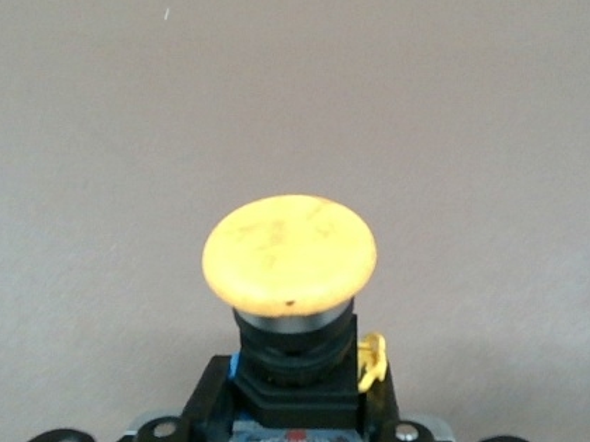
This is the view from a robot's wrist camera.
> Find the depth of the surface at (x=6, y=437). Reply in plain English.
The depth of the surface at (x=6, y=437) is 24.1 cm.
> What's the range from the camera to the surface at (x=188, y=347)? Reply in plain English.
In this image, the depth of the surface at (x=188, y=347) is roughly 24.5 cm.
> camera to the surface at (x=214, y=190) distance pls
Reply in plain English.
The distance between the lens and the surface at (x=214, y=190) is 26.9 cm.
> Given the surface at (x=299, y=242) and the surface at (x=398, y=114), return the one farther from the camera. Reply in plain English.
Between the surface at (x=299, y=242) and the surface at (x=398, y=114), the greater distance from the camera belongs to the surface at (x=398, y=114).
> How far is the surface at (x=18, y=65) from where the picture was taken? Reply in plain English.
From the lens, the surface at (x=18, y=65) is about 30.6 cm away.
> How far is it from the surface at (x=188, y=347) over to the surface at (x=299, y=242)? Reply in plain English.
The surface at (x=188, y=347) and the surface at (x=299, y=242) are 14.2 cm apart.
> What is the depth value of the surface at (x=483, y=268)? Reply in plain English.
From where the picture was taken, the surface at (x=483, y=268) is about 24.1 cm away.
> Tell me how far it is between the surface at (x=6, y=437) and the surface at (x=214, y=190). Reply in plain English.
The surface at (x=6, y=437) and the surface at (x=214, y=190) are 13.8 cm apart.
